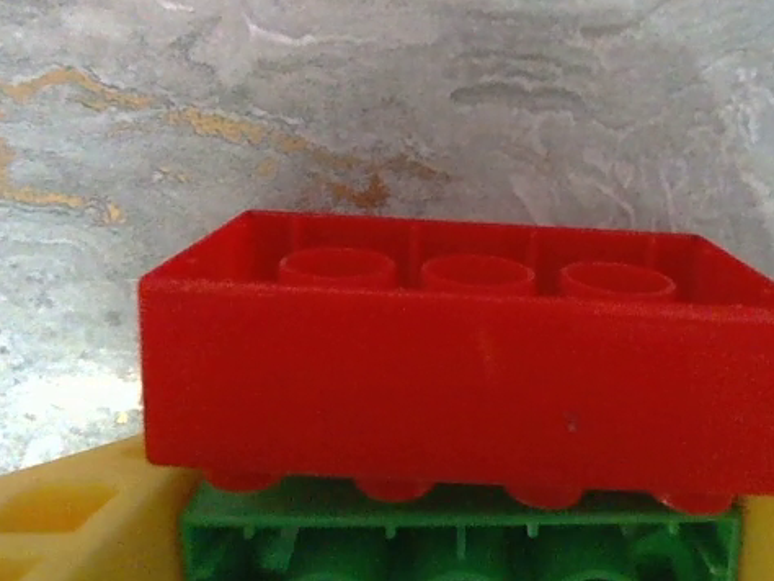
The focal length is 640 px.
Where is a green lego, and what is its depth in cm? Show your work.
Position in the image: (307, 536)
Endpoints: (182, 536), (740, 536)
Apparent span = 740 - 182 = 558 px
True span ≈ 6.3 cm
Distance = focal length * true span / apparent span = 640 * 6.3 / 558 = 7.2 cm
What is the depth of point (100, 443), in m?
0.094
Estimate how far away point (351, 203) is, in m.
0.088
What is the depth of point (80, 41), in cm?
8.3
